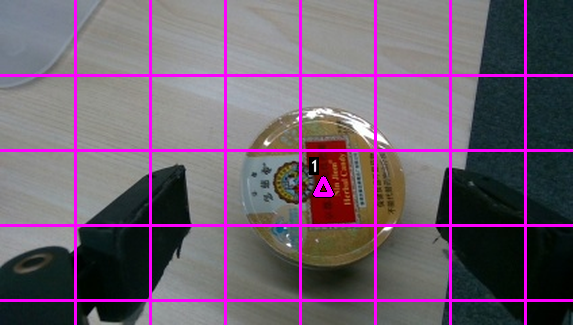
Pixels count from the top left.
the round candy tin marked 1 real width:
6.8 cm
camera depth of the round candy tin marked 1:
12.3 cm
